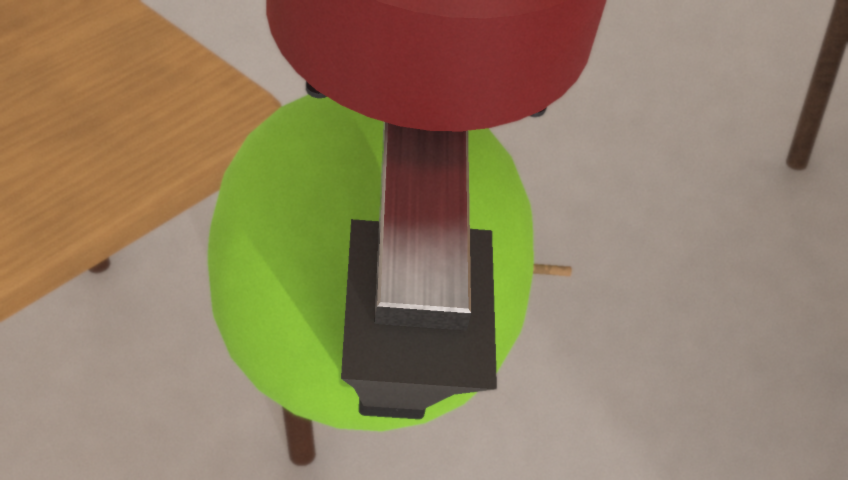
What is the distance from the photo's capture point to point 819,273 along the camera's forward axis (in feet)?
4.595

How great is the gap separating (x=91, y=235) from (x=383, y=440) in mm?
516

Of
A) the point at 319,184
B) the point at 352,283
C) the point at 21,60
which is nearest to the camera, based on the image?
the point at 352,283

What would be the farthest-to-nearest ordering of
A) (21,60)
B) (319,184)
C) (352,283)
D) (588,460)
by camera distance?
1. (588,460)
2. (21,60)
3. (319,184)
4. (352,283)

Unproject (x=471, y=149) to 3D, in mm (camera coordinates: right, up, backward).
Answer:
(10, 20, -252)

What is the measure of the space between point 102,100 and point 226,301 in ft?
2.274

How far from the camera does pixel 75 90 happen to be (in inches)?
35.84

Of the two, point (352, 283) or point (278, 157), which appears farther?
point (278, 157)

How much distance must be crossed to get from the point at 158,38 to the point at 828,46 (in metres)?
0.828

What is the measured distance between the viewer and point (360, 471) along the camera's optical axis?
3.954 feet

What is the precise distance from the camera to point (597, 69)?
1.675 meters

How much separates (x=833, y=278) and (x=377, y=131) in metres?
1.256

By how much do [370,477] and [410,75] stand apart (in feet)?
3.446

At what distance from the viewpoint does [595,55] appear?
1.698 m

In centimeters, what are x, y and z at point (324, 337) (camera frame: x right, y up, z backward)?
(-2.1, -2.0, -24.0)

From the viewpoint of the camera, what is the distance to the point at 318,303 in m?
0.237

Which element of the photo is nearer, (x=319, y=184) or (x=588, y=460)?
(x=319, y=184)

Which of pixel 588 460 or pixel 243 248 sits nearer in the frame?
pixel 243 248

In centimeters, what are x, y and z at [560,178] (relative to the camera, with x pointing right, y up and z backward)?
(17.8, 8.0, -151.5)

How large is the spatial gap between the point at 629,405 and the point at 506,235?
1.051 metres

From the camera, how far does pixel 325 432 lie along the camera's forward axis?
123.9 cm

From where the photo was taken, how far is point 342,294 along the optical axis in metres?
0.236

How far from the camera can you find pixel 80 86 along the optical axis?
91.4cm
